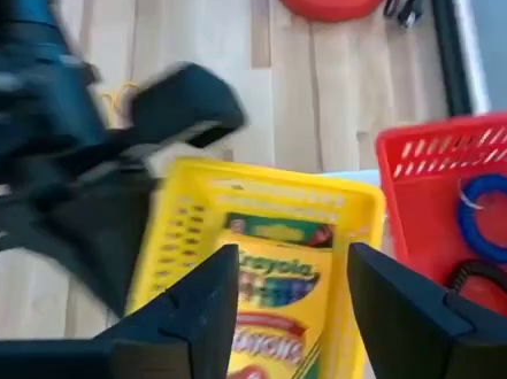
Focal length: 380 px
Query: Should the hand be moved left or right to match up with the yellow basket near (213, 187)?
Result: left
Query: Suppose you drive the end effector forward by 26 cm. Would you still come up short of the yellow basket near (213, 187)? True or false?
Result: false
